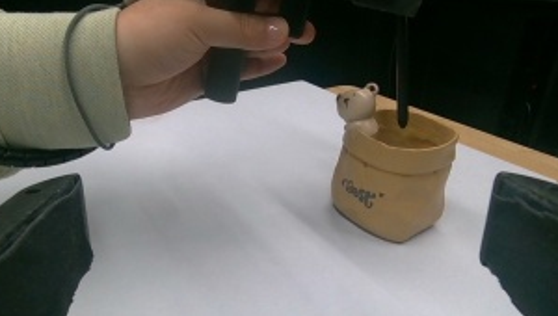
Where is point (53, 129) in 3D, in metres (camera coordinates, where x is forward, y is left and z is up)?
(0.226, 0.133, 0.017)

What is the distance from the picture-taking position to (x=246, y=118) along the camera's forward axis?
1.736 ft

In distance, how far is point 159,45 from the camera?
22.5 centimetres

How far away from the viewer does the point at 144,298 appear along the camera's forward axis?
243 mm

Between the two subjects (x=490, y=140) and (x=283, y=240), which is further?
(x=490, y=140)

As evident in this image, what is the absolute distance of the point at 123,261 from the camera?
273mm

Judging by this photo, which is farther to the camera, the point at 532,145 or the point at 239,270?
the point at 532,145

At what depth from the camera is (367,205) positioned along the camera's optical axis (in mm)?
300

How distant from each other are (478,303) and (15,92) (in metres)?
0.29

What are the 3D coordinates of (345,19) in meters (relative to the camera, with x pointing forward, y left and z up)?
(1.449, -0.229, 0.488)

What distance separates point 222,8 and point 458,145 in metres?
0.32

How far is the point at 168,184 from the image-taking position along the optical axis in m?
0.37

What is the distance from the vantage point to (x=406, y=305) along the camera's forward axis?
0.25 m

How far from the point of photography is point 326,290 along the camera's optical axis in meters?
0.26

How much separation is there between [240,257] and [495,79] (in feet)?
4.75

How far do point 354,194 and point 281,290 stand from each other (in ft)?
0.31

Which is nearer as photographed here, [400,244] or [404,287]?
[404,287]

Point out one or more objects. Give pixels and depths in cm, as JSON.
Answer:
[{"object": "pot", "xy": [395, 181], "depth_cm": 28.1}]
